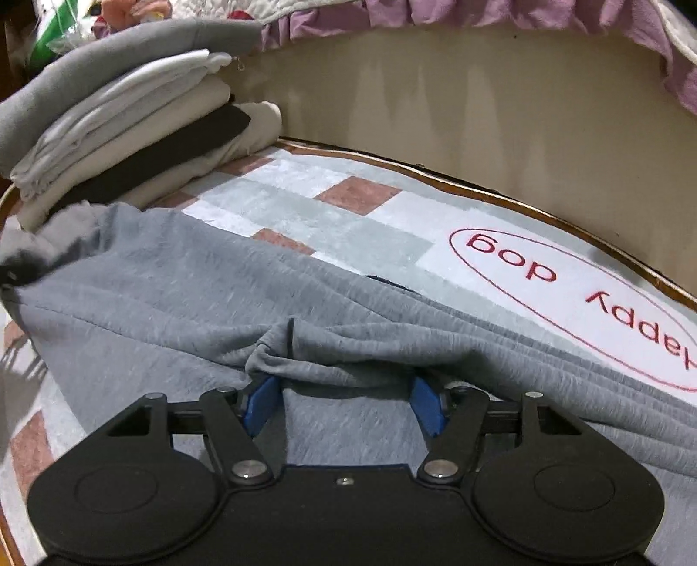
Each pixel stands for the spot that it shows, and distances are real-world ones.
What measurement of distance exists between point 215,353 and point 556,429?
0.477 ft

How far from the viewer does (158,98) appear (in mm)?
282

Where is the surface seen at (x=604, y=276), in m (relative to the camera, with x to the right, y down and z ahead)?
(0.226, -0.021, 0.211)

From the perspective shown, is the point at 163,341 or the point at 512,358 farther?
the point at 163,341

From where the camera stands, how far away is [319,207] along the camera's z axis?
12.01 inches

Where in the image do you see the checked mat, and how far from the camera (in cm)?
[305, 209], 30.5 cm

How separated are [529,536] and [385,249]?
9.07 inches

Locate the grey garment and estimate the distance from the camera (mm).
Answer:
[183, 296], 196 mm

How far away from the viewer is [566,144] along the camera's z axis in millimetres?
224

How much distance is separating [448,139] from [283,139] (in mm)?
285

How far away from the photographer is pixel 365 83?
335 millimetres

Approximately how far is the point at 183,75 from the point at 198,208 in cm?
17.5

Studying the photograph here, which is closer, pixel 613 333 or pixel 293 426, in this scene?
pixel 293 426

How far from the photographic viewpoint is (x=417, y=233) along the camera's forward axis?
0.264 meters

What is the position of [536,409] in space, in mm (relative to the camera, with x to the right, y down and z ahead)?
(54, 31, 75)

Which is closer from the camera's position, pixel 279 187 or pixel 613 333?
pixel 613 333

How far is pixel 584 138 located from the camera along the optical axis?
20.6 centimetres

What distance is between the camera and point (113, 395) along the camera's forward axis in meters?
0.133

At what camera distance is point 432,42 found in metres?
0.246
